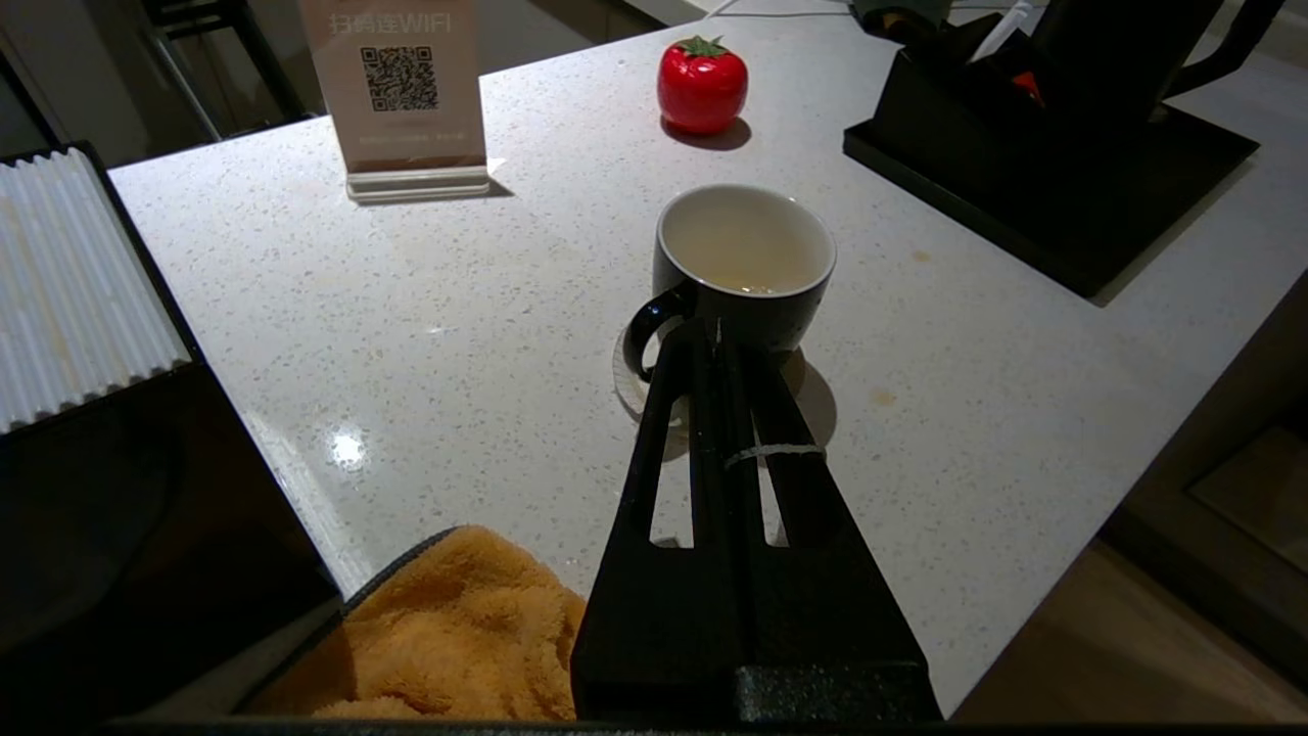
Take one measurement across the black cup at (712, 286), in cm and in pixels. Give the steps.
Actual size ≈ 8.3 cm
Edge pixels: (653, 269), (812, 317)
Size in the image = √((812 - 653)² + (317 - 269)²) = 166 px
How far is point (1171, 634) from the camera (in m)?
1.20
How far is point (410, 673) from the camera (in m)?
0.26
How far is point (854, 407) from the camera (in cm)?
39.9
